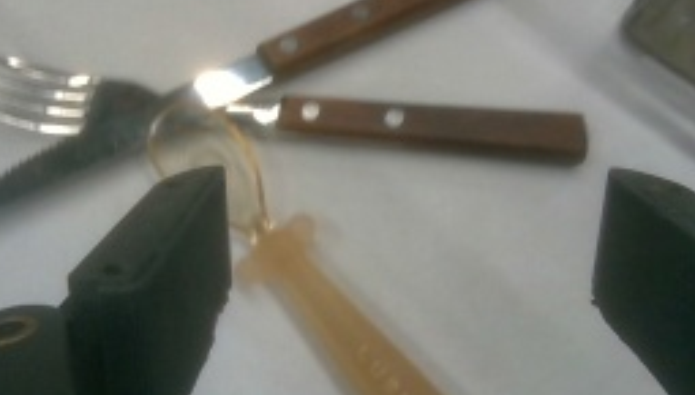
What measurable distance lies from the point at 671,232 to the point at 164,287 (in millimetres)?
68

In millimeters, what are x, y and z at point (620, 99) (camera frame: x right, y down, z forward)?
(93, -34, 198)

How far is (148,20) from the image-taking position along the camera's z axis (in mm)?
214

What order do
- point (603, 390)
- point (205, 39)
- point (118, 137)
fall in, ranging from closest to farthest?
point (603, 390)
point (118, 137)
point (205, 39)

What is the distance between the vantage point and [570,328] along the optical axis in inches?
6.79

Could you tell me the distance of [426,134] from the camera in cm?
18.4

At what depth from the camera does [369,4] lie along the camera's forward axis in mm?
202

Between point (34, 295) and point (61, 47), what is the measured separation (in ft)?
0.293

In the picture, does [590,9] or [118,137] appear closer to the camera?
[118,137]

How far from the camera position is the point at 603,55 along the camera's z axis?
20.4cm

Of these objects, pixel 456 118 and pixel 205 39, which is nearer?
pixel 456 118

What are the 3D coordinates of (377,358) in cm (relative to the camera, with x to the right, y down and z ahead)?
(0.8, 4.1, 15.6)

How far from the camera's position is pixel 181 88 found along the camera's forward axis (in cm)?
19.5

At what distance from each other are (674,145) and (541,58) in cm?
5.3

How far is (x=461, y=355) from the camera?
0.170m

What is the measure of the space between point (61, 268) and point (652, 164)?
0.188 metres

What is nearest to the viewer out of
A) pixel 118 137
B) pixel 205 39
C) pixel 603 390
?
pixel 603 390

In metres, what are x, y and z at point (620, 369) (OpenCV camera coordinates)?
(0.077, 0.048, 0.168)

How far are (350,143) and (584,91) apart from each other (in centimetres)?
8.3

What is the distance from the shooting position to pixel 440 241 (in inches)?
7.18

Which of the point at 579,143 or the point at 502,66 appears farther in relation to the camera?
the point at 502,66

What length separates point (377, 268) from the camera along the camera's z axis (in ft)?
0.590

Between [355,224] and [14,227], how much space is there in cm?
10.6
